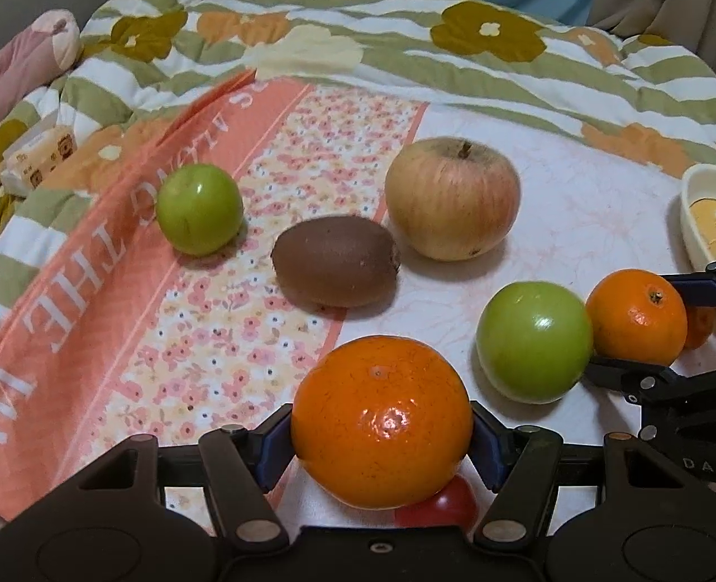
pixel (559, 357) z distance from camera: 158 millimeters
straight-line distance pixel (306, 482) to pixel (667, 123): 893 millimeters
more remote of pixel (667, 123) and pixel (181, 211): pixel (667, 123)
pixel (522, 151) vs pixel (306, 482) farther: pixel (522, 151)
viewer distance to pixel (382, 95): 347 millimeters
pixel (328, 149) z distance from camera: 302 millimeters
